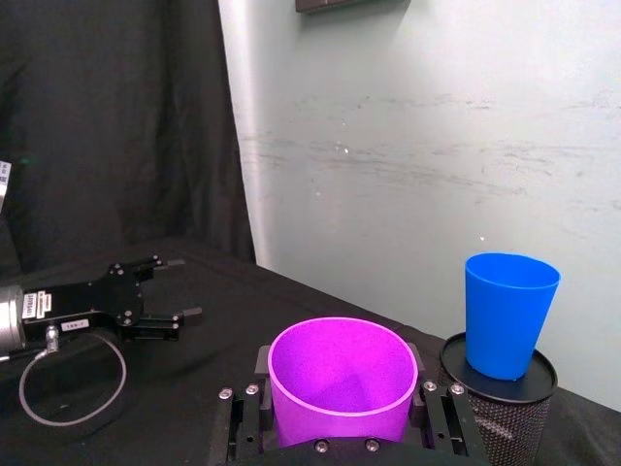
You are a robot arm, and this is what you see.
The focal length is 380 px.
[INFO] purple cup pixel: [342, 377]
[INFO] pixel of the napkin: no napkin visible
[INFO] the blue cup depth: 26 cm
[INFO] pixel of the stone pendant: no stone pendant visible
